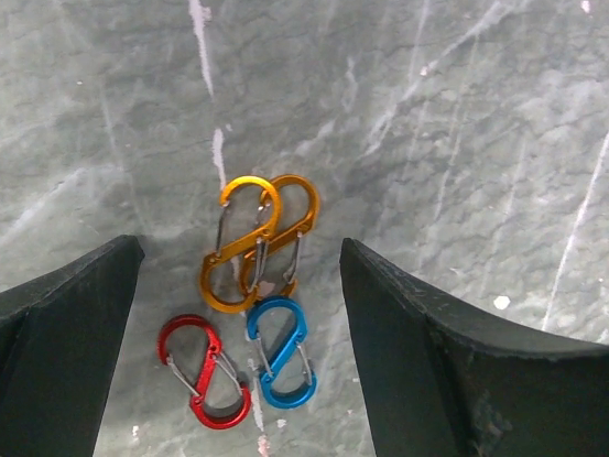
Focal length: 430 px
Query: Horizontally in the photo, is the path from the red clip at x=188, y=319 to the blue clip at x=290, y=401 to the right or to the left?
Result: right
Query: With the red clip at x=188, y=319 as the reference, is the blue clip at x=290, y=401 down or up on screen?
Result: down
